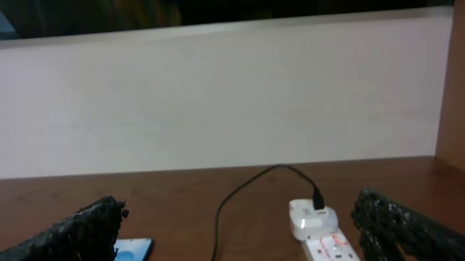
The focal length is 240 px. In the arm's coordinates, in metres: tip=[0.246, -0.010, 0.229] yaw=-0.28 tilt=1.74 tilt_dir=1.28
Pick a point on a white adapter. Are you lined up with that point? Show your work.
White adapter: at (314, 223)
Spot straight below the gripper: below the picture
Error right in the picture ≈ 0.110 m
Error up in the picture ≈ 0.216 m
Picture right, in the arm's axes = (cos(yaw), sin(yaw)) = (cos(-0.28), sin(-0.28)) = (0.961, -0.276)
Picture up, in the arm's axes = (-sin(yaw), cos(yaw)) = (0.276, 0.961)
Move = error right · picture right + error up · picture up = 0.110 · (0.961, -0.276) + 0.216 · (0.276, 0.961) = (0.165, 0.177) m
Goal = tip + move = (0.246, -0.010) + (0.165, 0.177) = (0.411, 0.167) m
Length of the move = √(0.165² + 0.177²) = 0.242 m
Lined up (within 0.02 m)? 0.242 ≥ 0.02, so no
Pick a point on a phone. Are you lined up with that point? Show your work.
Phone: at (134, 249)
Spot straight below the gripper: below the picture
Error right in the picture ≈ -0.173 m
Error up in the picture ≈ 0.232 m
Picture right, in the arm's axes = (cos(yaw), sin(yaw)) = (cos(-0.28), sin(-0.28)) = (0.961, -0.276)
Picture up, in the arm's axes = (-sin(yaw), cos(yaw)) = (0.276, 0.961)
Move = error right · picture right + error up · picture up = -0.173 · (0.961, -0.276) + 0.232 · (0.276, 0.961) = (-0.102, 0.271) m
Goal = tip + move = (0.246, -0.010) + (-0.102, 0.271) = (0.144, 0.261) m
Length of the move = √((-0.102)² + 0.271²) = 0.290 m
Lined up (within 0.02 m)? 0.290 ≥ 0.02, so no
